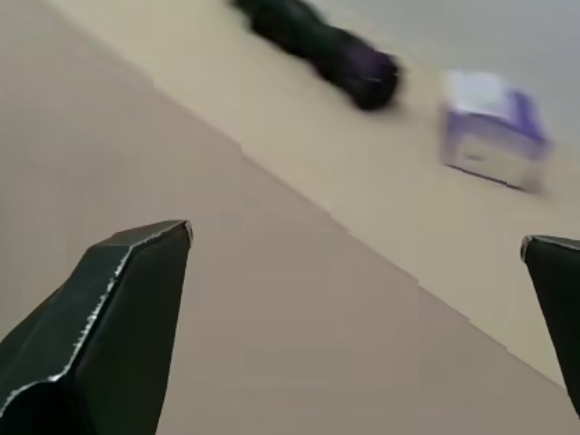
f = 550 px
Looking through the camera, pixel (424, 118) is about 0.573 meters away.
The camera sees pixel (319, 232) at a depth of 0.373 meters.
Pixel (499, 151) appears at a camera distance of 0.493 meters.
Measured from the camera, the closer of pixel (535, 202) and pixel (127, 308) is pixel (127, 308).
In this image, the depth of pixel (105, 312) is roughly 0.066 meters.
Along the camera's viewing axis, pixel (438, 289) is 0.356 meters out.
